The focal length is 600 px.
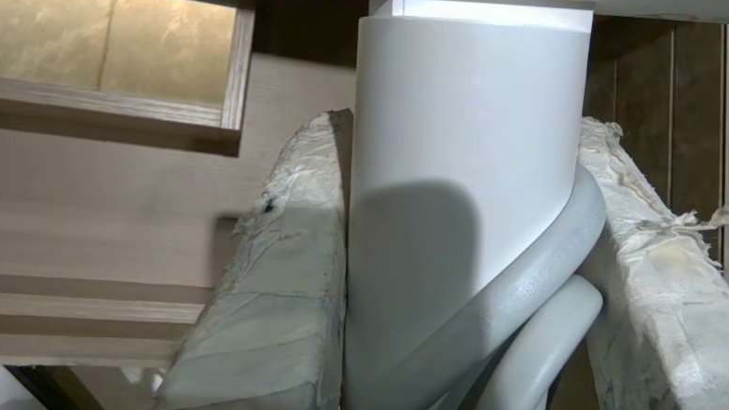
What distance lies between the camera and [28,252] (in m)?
0.644

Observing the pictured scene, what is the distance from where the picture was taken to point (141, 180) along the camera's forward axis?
0.672 metres

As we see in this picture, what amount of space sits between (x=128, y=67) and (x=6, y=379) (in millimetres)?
442

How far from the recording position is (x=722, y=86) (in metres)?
0.482

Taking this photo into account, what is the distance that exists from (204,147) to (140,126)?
8.2 cm

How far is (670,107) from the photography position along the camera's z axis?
0.534 metres

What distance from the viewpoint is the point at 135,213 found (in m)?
0.669

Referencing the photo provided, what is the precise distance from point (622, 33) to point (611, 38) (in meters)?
0.018

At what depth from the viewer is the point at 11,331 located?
0.480m

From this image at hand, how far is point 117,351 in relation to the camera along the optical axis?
1.583 feet

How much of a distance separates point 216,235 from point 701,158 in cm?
50.1

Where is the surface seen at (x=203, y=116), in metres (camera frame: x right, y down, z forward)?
(-0.150, -0.084, 0.572)

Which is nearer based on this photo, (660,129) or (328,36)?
(660,129)

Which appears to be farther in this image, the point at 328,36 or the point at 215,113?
the point at 328,36

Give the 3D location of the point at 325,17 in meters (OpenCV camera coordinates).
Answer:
(-0.047, -0.231, 0.728)

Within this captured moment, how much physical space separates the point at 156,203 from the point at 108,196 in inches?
1.91

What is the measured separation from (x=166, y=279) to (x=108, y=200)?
0.104 metres

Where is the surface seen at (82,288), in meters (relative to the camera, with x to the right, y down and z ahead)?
(-0.269, 0.079, 0.600)

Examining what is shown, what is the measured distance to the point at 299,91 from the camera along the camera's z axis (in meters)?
0.718

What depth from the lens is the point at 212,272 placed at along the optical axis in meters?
0.681
